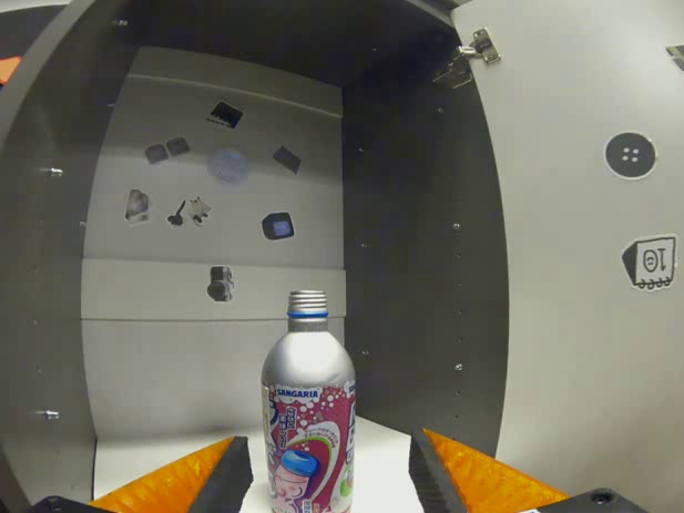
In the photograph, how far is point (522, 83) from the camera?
0.932 ft

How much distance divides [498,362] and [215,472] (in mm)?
283

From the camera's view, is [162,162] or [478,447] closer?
[478,447]

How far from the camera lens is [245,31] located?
409mm

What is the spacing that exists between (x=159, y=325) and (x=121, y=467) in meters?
0.198

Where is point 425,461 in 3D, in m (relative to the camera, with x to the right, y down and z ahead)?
(0.033, 0.087, 0.111)

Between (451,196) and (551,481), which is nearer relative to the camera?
(551,481)

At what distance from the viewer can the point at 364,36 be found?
0.421m

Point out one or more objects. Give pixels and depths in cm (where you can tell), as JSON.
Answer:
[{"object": "cabinet door", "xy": [650, 240]}, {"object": "bottle", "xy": [309, 412], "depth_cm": 21.1}]

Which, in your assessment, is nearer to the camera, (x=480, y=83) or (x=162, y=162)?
(x=480, y=83)

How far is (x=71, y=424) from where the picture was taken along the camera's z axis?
19.0 centimetres

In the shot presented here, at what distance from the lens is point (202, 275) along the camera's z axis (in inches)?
16.43

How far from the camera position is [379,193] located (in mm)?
486

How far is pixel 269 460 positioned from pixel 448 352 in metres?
0.227

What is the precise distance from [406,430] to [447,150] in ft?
1.298

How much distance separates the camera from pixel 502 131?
311 mm

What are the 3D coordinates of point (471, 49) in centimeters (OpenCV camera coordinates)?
(15.4, -27.9, 33.1)

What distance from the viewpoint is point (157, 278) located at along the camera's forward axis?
1.260ft
